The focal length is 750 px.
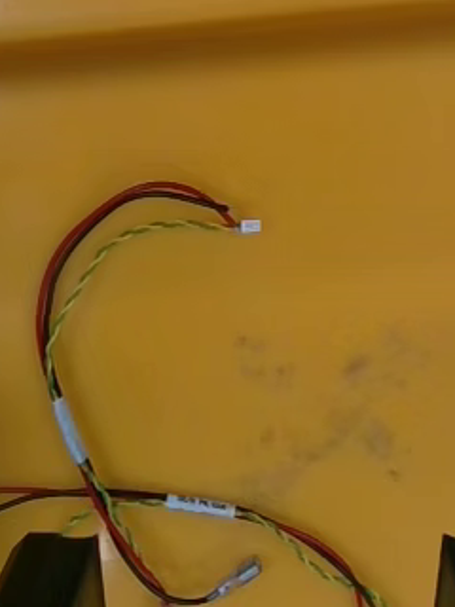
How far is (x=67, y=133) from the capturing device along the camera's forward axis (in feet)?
0.741

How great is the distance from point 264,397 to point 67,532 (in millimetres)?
87

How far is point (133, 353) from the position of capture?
0.251 meters

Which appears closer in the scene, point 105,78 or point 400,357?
point 105,78

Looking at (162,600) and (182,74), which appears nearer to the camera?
(182,74)

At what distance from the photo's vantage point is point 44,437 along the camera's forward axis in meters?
0.265

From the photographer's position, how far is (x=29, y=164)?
0.230 metres

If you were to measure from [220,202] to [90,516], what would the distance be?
122 mm

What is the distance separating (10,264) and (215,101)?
0.084 metres

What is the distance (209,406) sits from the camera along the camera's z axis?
0.256 metres

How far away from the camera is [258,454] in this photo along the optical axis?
0.859 ft

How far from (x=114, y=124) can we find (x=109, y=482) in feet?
0.404

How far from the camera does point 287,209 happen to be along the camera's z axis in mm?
230

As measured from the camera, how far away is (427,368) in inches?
9.71

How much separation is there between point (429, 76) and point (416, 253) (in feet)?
0.180

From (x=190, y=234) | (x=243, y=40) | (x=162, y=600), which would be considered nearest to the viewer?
(x=243, y=40)

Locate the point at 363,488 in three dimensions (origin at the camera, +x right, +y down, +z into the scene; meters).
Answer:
(0.047, 0.062, 0.264)

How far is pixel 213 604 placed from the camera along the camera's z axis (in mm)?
285

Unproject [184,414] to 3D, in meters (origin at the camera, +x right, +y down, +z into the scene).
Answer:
(-0.014, 0.036, 0.258)

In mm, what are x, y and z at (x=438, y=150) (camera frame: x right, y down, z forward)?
(64, -46, 220)

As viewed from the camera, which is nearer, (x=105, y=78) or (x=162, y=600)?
(x=105, y=78)

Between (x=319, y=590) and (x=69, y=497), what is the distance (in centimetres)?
9.4

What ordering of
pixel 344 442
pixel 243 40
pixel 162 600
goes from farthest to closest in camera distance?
pixel 162 600
pixel 344 442
pixel 243 40
